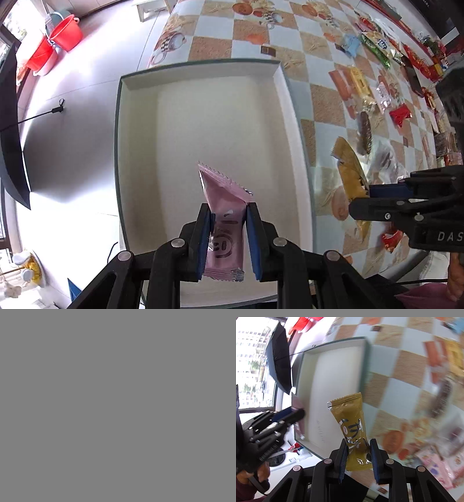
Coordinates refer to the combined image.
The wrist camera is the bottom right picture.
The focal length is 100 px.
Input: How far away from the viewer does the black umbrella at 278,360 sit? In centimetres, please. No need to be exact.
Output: 100 centimetres
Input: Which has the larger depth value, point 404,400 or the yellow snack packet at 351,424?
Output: point 404,400
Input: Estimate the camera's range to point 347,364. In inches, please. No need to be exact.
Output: 9 inches
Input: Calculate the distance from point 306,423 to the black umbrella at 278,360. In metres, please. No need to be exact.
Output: 1.26 metres
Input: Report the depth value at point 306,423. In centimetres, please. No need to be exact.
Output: 30 centimetres
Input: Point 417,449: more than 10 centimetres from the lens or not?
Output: yep
